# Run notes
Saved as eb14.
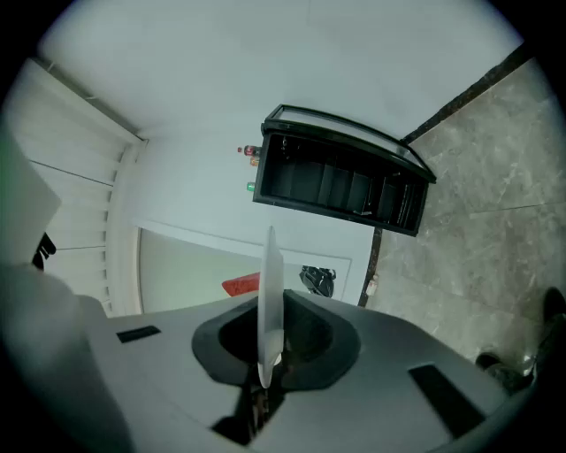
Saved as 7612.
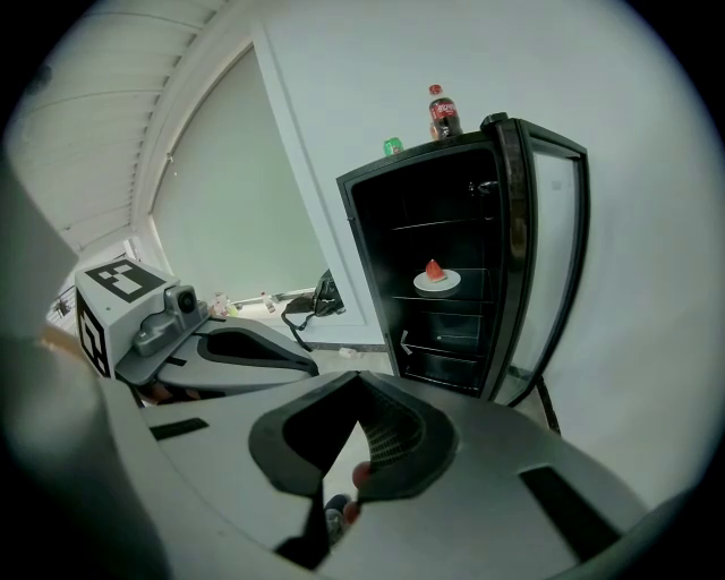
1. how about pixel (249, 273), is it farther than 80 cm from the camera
yes
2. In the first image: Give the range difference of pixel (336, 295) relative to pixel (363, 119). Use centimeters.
33.7 cm farther.
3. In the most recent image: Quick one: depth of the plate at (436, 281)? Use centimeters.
About 55.5 cm from the camera.
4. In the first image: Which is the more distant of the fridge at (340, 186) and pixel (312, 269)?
That would be pixel (312, 269).
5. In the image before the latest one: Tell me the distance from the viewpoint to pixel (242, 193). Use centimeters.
99.4 cm from the camera.
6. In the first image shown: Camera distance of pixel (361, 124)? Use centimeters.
Approximately 72.0 cm.
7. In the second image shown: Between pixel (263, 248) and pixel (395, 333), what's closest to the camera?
Pixel (395, 333).
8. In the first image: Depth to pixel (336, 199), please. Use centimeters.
93.1 cm from the camera.
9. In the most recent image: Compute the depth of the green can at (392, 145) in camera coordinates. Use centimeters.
Maybe 49.3 cm.
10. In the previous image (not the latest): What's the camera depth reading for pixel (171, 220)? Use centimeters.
Approximately 101.9 cm.
